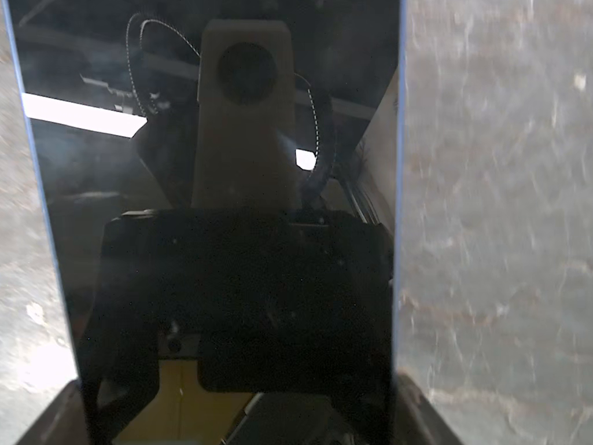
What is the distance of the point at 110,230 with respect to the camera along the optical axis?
0.074 metres

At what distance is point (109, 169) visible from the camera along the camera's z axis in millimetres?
71

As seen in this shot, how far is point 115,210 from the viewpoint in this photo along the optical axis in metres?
0.073

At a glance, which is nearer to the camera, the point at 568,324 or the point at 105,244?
the point at 105,244

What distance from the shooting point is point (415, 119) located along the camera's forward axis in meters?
0.223

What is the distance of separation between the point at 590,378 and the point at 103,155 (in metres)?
0.242

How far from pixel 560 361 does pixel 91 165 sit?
0.761 ft

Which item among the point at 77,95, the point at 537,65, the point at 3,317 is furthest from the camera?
the point at 537,65

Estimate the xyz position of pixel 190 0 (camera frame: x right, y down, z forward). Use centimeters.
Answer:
(-1.9, -3.7, 6.5)

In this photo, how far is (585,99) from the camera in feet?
0.747

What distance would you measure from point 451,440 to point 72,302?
2.88 inches

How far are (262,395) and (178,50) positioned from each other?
6.7 centimetres

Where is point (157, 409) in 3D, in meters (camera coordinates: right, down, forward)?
(-0.030, 0.037, 0.084)

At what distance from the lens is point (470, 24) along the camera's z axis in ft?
0.746

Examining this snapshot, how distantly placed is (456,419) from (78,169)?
209 millimetres

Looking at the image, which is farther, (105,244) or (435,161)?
(435,161)

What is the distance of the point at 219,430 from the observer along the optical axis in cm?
8.7

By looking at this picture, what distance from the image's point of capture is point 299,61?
7.0 centimetres

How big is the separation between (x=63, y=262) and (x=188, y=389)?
1.41 inches

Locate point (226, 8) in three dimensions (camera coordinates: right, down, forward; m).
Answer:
(-0.013, -0.036, 0.066)

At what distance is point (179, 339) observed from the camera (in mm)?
81

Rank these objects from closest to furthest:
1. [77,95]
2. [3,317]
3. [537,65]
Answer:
[77,95], [3,317], [537,65]
